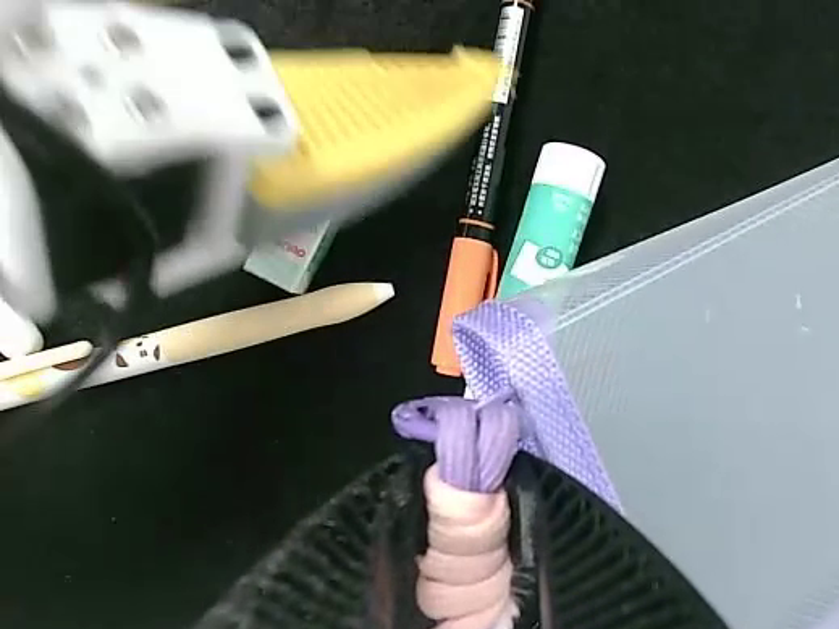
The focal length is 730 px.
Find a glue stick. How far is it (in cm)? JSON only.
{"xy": [569, 170], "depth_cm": 21.3}
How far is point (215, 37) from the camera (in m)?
0.11
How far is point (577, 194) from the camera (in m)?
0.21
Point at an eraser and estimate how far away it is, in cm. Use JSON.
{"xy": [285, 262], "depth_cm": 21.2}
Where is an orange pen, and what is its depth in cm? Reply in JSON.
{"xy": [472, 275], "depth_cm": 21.7}
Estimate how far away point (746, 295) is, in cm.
17.6
